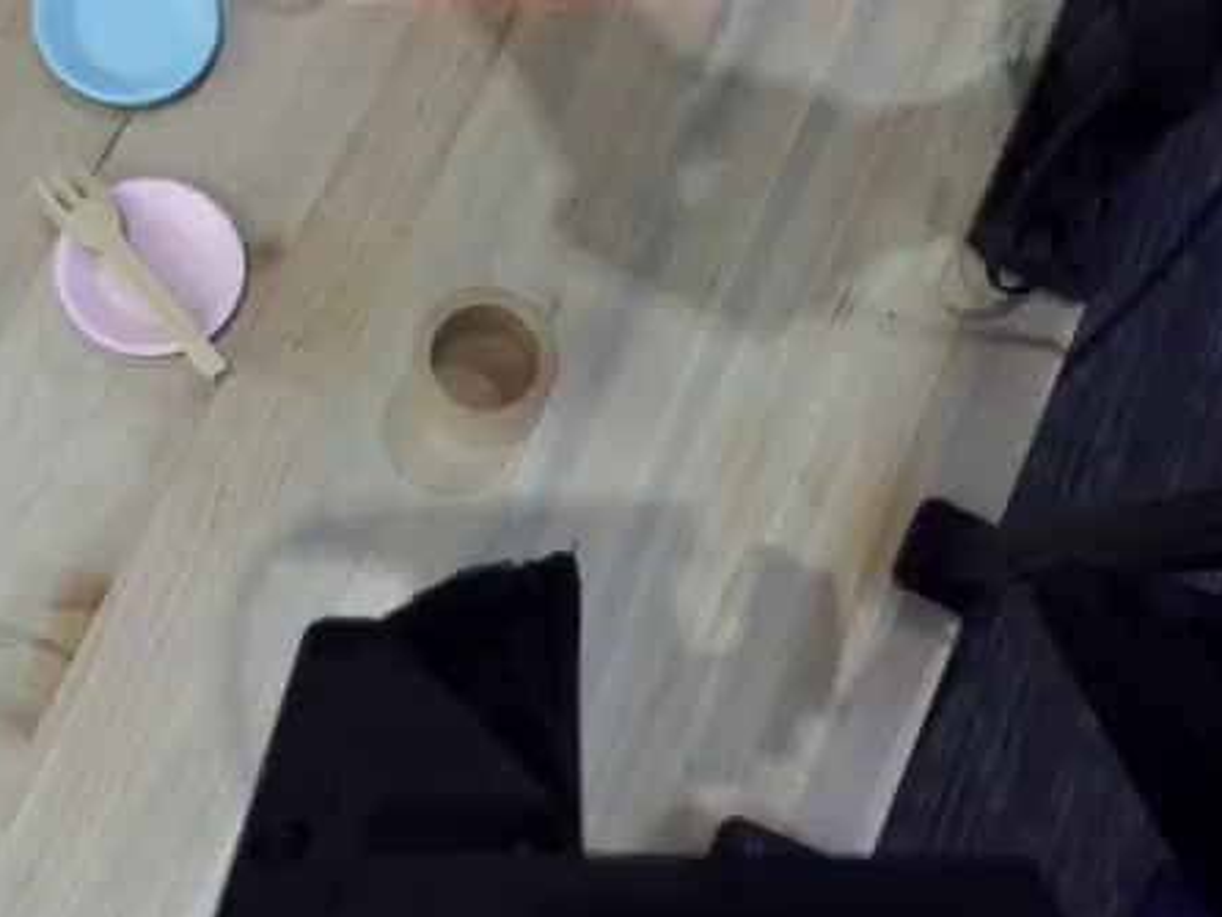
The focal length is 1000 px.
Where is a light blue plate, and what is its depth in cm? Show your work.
Pixel: (127, 50)
Edges: (42, 53), (213, 53)
Size in pixels = 213 - 42 = 171 px
Physical size ≈ 7.3 cm
Distance from the camera = focal length · physical size / size in pixels = 1000 · 7.3 / 171 = 42.7 cm
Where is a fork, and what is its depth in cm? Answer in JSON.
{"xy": [72, 194], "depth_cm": 43.2}
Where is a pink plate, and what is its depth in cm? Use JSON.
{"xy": [183, 232], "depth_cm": 44.3}
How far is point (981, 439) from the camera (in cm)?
49.0
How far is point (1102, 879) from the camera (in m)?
1.21
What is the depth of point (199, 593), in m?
0.43
